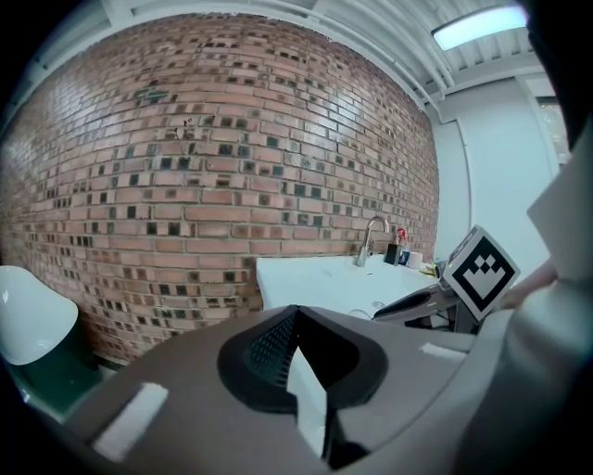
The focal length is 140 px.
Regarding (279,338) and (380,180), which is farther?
(380,180)

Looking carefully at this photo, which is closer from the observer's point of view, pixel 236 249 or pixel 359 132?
pixel 236 249

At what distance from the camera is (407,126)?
82.1 cm

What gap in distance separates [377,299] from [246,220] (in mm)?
540

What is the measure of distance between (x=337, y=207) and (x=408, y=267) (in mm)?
597

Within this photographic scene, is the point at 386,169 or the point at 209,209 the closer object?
the point at 209,209

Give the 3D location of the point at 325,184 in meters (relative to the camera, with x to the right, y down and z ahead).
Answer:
(0.133, -0.240, 0.602)

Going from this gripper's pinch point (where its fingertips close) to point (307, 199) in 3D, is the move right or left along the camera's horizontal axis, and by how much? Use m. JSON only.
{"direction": "right", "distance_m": 0.038}

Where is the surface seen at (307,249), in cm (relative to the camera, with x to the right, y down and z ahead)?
(4.8, 5.3, 61.4)

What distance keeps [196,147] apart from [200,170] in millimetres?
95

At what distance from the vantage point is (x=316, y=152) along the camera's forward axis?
56.5cm

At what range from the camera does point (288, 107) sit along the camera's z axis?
48.8 centimetres

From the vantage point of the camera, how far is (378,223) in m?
0.77

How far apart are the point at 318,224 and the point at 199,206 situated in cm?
48.3

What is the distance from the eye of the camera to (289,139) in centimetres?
51.5

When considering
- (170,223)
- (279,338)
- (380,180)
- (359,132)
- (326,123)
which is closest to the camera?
(279,338)

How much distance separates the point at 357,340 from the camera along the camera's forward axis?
0.06 meters

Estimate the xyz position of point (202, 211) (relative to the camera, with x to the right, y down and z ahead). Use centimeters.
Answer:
(-33.7, -9.0, 44.3)

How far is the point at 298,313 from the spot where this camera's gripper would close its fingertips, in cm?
1.3

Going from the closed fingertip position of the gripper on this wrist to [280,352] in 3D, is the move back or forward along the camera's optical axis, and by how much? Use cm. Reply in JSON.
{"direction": "back", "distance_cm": 3.5}

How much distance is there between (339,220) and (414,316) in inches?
22.21

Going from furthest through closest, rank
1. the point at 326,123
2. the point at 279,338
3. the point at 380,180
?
the point at 380,180
the point at 326,123
the point at 279,338

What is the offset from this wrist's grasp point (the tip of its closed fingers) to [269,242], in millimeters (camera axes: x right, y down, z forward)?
(-116, -31, 438)

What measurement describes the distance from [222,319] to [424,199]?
1.73 meters

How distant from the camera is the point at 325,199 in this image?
24.13 inches

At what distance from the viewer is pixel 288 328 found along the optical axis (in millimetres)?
89

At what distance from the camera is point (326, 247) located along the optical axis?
0.65m
